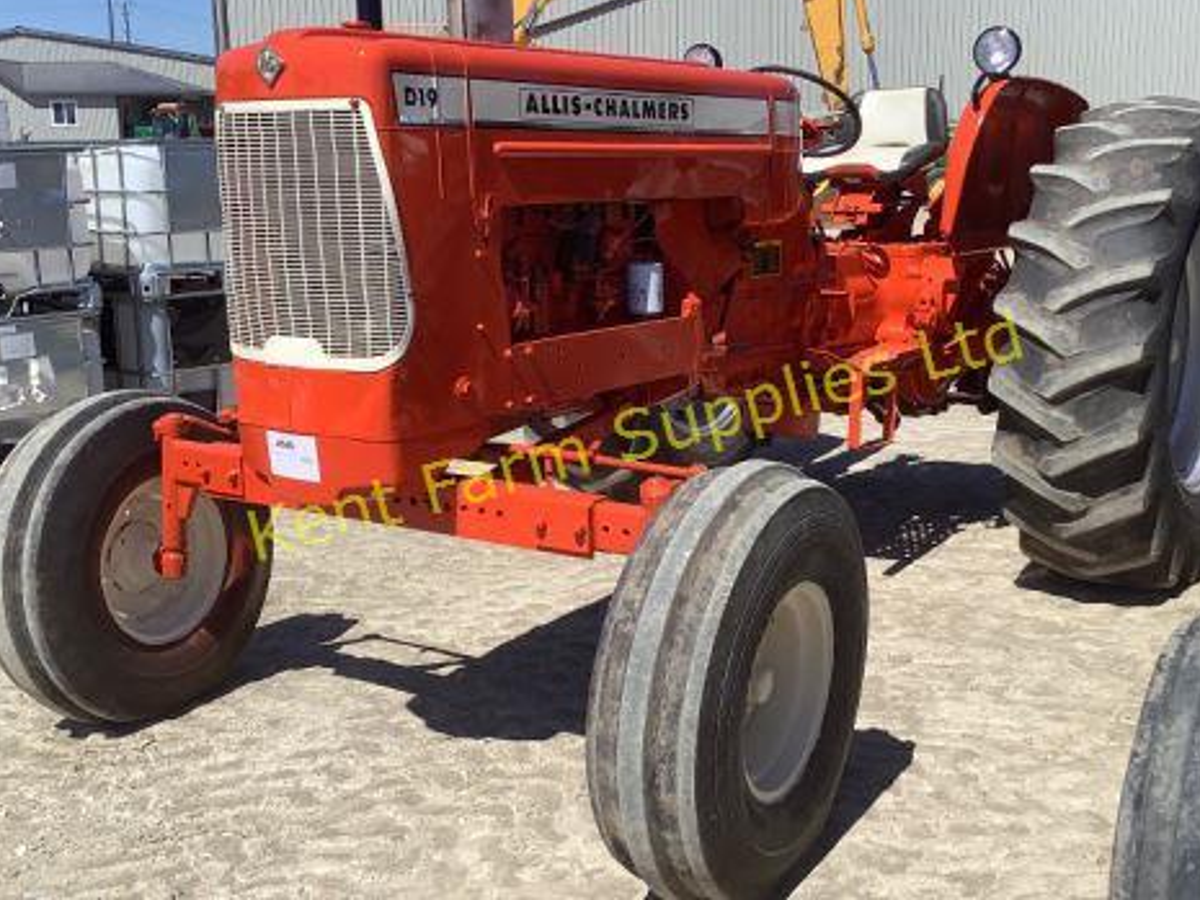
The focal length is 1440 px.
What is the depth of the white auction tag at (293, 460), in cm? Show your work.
Edge pixels: (267, 457), (319, 457)
Real span ≈ 12.3 cm
Span in the image = 319 − 267 = 52 px
Depth = focal length × real span / span in the image = 1440 × 12.3 / 52 = 340.6 cm
